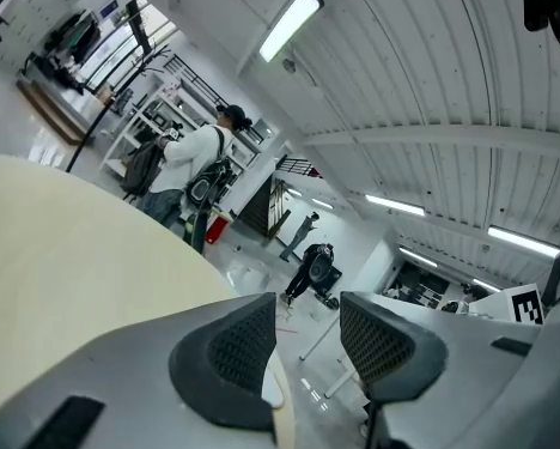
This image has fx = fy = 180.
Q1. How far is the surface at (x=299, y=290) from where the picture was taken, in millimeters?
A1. I'd estimate 3219 millimeters.

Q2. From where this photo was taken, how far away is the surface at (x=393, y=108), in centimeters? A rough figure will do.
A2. Depth: 169 centimeters.

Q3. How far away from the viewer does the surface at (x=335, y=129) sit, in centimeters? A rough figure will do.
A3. About 294 centimeters.

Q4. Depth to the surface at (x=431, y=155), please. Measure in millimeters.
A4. The surface at (x=431, y=155) sits about 1822 millimeters away.

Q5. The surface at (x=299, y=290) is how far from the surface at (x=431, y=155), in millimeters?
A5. I'd say 3063 millimeters.

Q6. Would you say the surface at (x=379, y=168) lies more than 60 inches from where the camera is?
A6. yes

